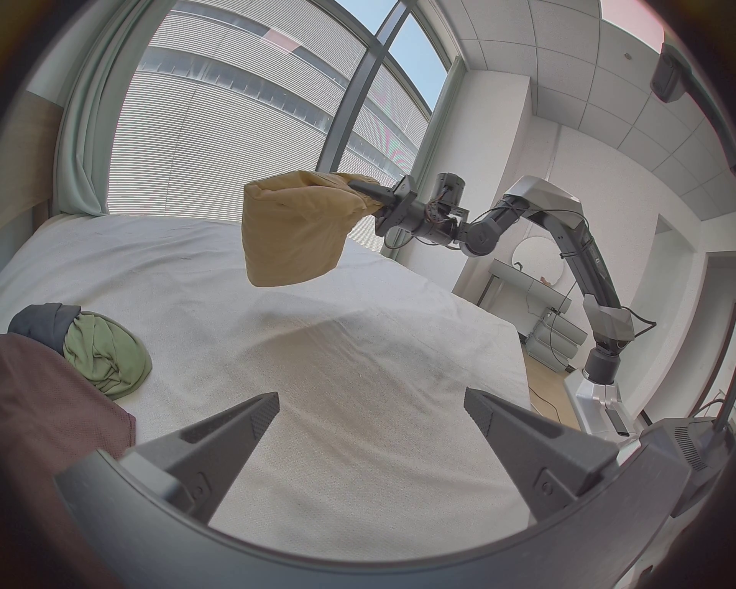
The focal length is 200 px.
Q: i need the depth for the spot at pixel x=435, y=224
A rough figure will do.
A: 0.34 m
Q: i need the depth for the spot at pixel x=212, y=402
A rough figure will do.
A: 0.17 m
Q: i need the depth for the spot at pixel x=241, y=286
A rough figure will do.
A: 0.41 m
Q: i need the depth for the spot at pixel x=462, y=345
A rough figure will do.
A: 0.53 m
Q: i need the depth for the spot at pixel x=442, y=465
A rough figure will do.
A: 0.20 m
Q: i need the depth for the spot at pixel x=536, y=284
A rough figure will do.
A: 1.76 m
